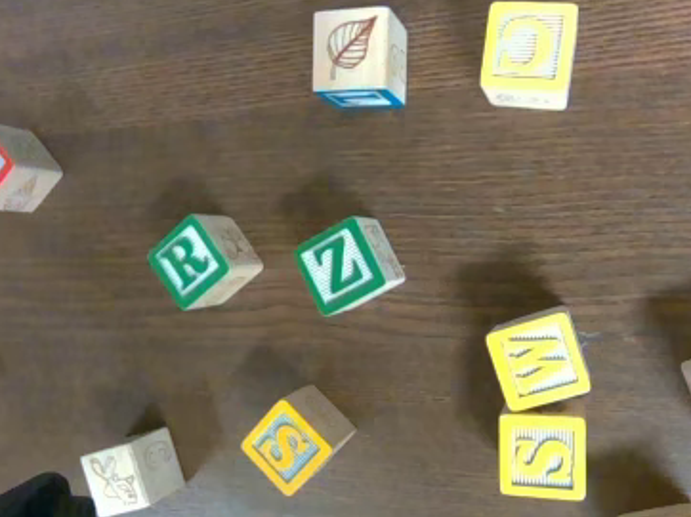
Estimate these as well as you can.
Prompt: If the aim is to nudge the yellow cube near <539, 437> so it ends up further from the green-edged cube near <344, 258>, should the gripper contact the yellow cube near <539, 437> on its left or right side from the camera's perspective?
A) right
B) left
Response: B) left

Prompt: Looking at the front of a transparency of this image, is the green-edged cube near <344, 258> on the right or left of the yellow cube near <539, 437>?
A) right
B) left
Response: B) left

